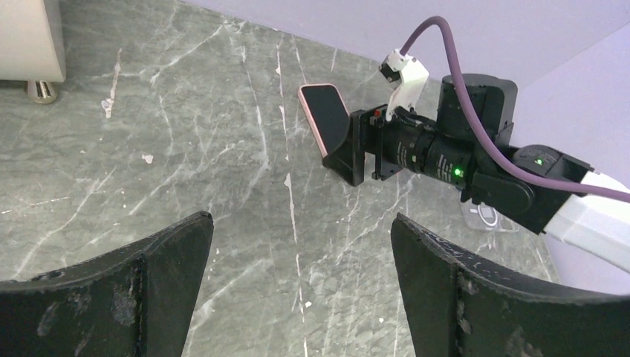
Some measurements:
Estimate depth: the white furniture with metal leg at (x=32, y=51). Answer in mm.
248
